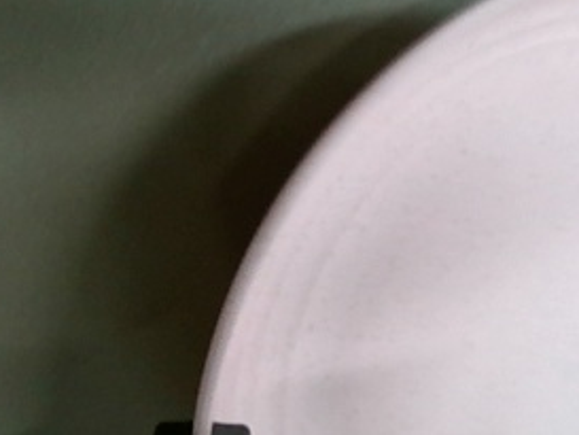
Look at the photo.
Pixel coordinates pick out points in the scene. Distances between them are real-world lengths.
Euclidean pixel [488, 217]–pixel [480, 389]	43mm
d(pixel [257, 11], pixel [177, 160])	37mm
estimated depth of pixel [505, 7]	168mm
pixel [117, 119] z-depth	170mm
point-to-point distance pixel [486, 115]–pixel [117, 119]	79mm
